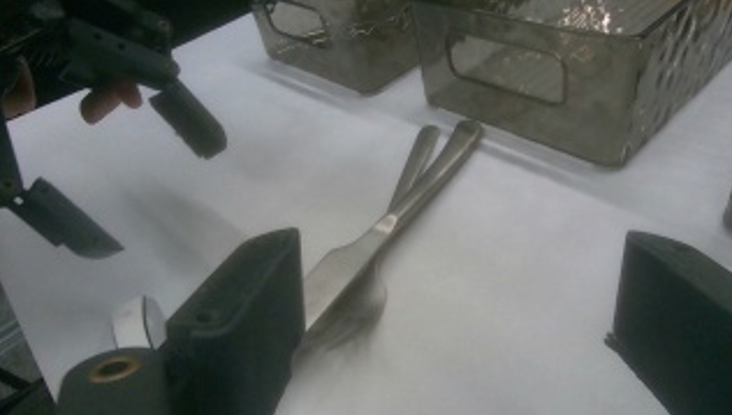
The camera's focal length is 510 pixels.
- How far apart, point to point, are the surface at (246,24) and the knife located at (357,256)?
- The distance is about 405 millimetres.
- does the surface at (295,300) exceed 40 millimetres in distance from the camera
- yes
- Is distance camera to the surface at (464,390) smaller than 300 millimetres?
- yes
